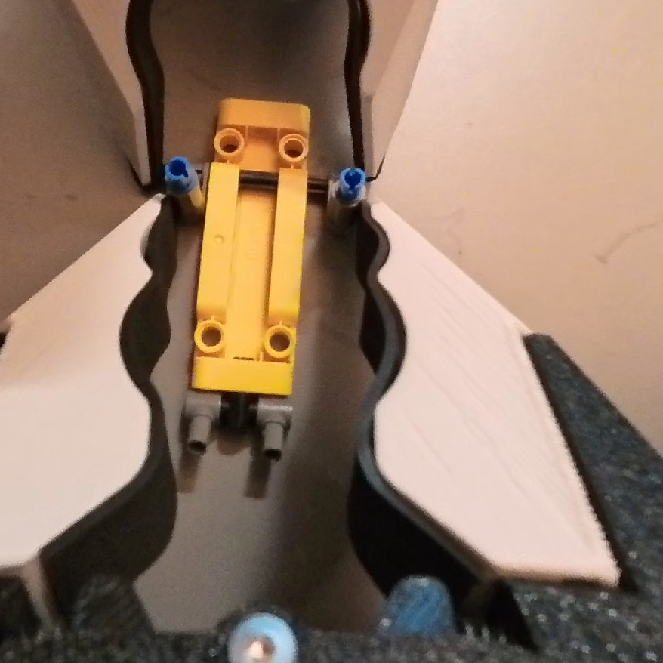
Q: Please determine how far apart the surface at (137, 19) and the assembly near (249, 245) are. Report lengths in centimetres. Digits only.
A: 5.7
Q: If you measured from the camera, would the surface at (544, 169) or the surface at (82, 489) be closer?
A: surface at (82, 489)
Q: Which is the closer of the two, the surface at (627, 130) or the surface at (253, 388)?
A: surface at (253, 388)
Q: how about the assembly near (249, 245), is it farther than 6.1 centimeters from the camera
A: yes
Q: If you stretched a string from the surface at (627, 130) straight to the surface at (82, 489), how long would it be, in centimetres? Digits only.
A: 16.1
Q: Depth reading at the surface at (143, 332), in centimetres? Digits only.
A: 9.9
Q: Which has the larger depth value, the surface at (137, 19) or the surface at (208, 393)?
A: surface at (208, 393)
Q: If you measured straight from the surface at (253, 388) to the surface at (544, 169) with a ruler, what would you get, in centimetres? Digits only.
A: 9.5
